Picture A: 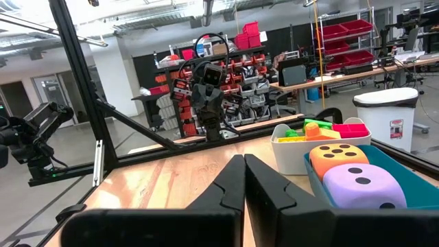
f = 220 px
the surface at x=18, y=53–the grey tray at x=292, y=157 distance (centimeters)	628
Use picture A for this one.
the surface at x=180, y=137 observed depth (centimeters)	298
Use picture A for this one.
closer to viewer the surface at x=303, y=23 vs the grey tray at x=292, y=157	grey tray at x=292, y=157
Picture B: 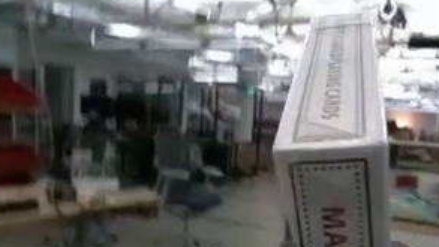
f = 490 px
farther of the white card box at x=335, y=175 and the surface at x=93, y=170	surface at x=93, y=170
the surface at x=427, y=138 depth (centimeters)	399
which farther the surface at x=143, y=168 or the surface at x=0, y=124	surface at x=0, y=124
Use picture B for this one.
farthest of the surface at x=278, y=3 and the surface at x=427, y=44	surface at x=278, y=3
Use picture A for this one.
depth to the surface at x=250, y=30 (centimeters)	228
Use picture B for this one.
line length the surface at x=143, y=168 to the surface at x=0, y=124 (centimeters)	179
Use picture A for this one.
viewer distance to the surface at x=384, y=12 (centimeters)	452
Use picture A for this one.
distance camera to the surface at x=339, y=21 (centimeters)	489
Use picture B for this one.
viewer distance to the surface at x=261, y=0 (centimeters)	512
